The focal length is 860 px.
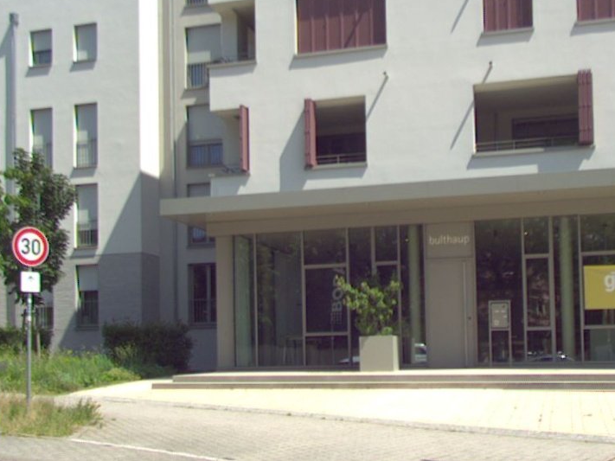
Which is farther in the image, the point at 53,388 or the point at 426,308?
the point at 426,308

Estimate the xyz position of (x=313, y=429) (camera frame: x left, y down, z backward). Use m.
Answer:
(-0.09, 2.80, -12.29)

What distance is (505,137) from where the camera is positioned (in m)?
23.9

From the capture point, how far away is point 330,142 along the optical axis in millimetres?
25574

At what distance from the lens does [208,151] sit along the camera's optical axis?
32.0 meters

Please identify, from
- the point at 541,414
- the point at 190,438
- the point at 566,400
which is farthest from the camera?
the point at 566,400

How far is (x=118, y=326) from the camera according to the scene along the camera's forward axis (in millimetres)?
30412

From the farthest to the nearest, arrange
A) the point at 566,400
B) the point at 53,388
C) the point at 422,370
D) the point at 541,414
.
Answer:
1. the point at 422,370
2. the point at 53,388
3. the point at 566,400
4. the point at 541,414

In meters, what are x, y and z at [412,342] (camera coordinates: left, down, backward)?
(-2.58, 2.70, -21.09)

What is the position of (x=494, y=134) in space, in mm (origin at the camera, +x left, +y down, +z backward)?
(-5150, -2537, -24040)

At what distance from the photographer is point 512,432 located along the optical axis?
1153 cm

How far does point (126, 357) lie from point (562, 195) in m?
13.5

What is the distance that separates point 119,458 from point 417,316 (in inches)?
498

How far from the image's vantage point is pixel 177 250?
104ft

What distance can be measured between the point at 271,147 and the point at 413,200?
4601 millimetres

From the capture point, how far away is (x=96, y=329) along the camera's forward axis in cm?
3074

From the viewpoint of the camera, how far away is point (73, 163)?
3184cm

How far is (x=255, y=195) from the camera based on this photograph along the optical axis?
22.6 metres

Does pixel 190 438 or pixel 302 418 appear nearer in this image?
pixel 190 438

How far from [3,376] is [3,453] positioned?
60cm

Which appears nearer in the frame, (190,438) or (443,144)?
(190,438)

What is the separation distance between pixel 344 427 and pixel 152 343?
14.1m

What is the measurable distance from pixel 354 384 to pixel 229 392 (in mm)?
2683
